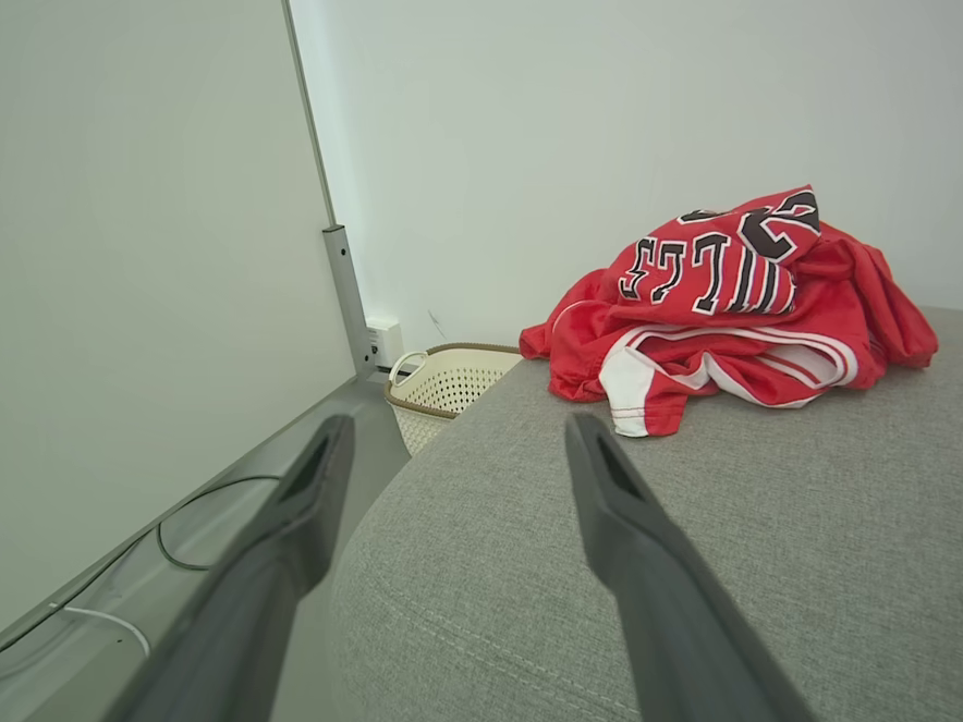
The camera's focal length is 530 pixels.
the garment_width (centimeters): 12.6
